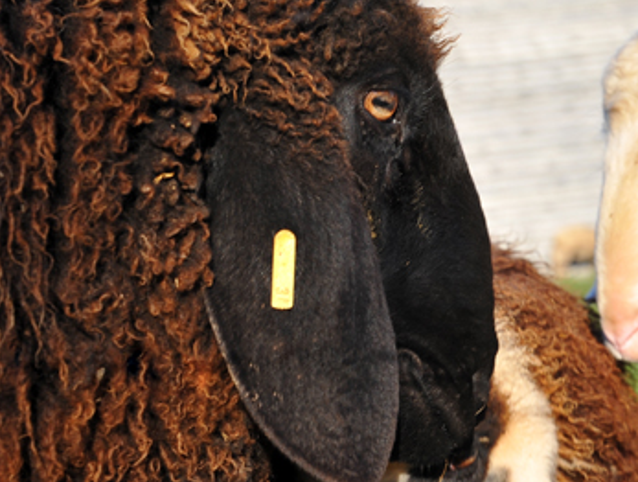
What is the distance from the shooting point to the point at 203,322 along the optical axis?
1.95 m

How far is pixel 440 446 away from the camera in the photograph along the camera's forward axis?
2240 millimetres

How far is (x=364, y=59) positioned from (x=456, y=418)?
901 millimetres

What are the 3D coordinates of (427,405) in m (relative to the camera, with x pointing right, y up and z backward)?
(0.26, -0.39, -2.15)

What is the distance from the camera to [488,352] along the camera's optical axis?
7.34ft

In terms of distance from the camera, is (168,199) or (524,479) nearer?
(168,199)

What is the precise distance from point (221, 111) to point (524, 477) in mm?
1417

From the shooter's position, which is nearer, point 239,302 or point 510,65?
point 239,302

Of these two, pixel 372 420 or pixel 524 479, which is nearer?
pixel 372 420

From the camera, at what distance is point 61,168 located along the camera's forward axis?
1.84 meters

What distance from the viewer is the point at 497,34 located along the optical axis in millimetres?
19201

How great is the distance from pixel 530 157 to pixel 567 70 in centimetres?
214

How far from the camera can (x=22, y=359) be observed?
1786mm

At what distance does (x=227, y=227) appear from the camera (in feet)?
6.27

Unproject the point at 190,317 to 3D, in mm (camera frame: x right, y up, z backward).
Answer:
(-266, -159, -1924)

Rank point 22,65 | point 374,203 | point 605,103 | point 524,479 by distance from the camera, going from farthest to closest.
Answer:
1. point 605,103
2. point 524,479
3. point 374,203
4. point 22,65

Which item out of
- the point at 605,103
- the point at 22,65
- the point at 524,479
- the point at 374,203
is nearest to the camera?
the point at 22,65

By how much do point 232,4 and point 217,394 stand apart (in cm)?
85

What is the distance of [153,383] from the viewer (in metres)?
1.93

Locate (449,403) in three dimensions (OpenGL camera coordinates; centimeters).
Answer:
(32, -40, -216)

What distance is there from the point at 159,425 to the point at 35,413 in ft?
0.82

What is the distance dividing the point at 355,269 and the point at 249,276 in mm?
225

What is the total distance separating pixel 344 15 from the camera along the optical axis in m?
2.08
